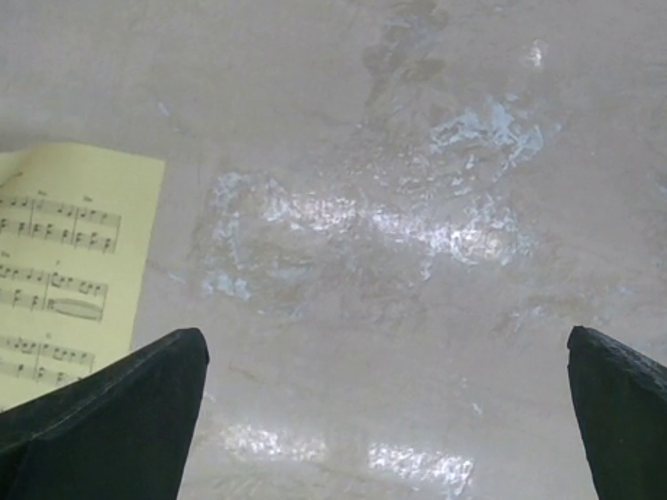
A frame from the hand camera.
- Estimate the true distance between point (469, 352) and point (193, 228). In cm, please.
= 18.1
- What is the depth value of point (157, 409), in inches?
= 4.7
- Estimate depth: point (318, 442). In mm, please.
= 381
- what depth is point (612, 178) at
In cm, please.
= 37.2
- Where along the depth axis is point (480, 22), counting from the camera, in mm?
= 374
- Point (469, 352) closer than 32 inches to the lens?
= yep
